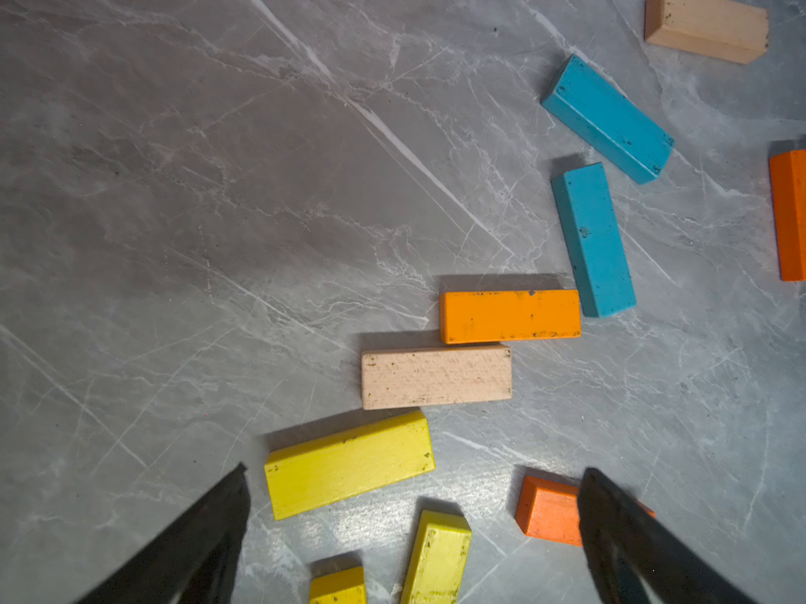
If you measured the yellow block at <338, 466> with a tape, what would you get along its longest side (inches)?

Around 3.4 in long.

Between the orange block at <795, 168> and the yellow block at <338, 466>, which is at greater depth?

That's the orange block.

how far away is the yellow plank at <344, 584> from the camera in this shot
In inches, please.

Its depth is about 7.3 in.

